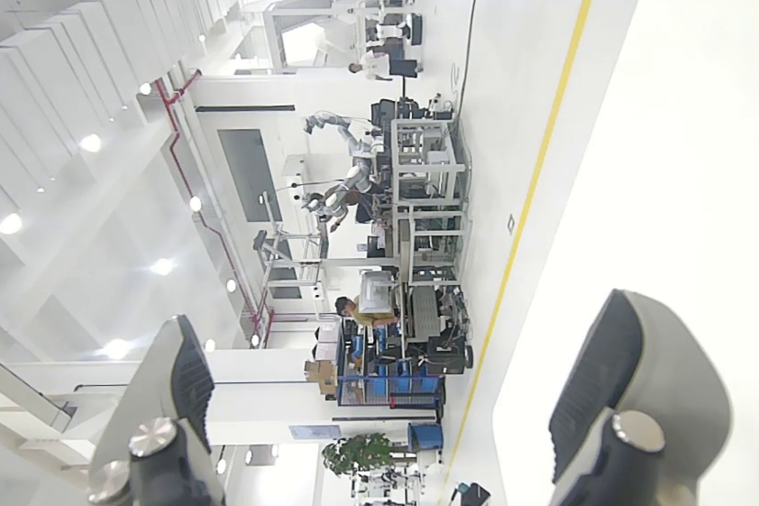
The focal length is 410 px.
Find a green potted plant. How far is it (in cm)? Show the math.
Position in the image: (356, 454)
Endpoints: (323, 460), (391, 448)
Size in pixels = sqrt((391 - 323)^2 + (460 - 448)^2) = 69 px
True size ≈ 109.3 cm
Distance = focal length * true size / size in pixels = 410 * 109.3 / 69 = 649.5 cm
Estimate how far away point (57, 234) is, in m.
4.061
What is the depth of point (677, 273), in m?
0.355
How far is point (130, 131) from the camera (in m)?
5.051
